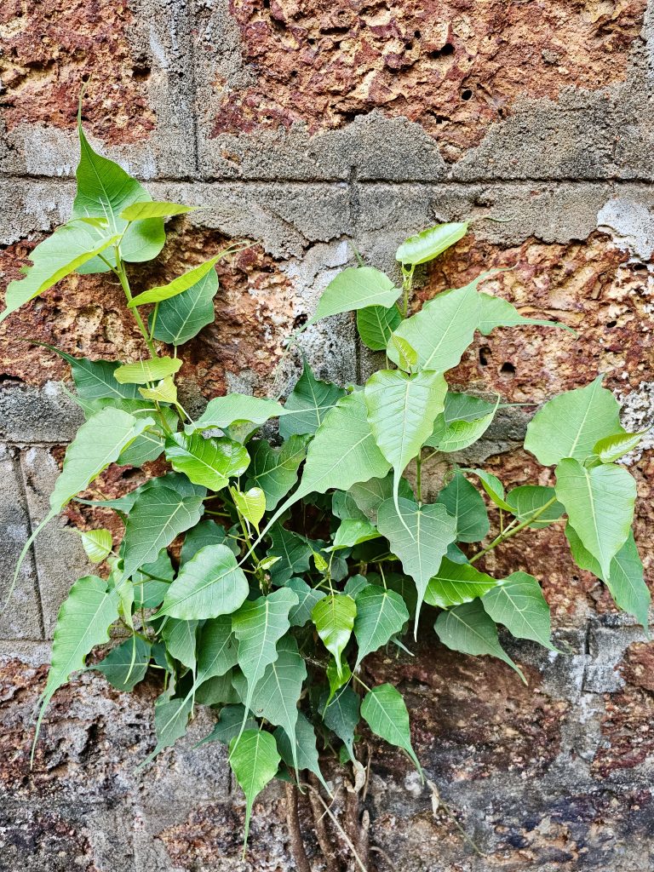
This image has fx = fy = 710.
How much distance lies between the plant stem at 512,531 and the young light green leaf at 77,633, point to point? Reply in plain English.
I get 421 mm.
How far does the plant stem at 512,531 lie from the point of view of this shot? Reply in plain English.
Approximately 691 mm.
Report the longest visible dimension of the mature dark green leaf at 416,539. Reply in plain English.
My estimate is 121 mm.
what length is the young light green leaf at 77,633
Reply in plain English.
It comes to about 176 mm.
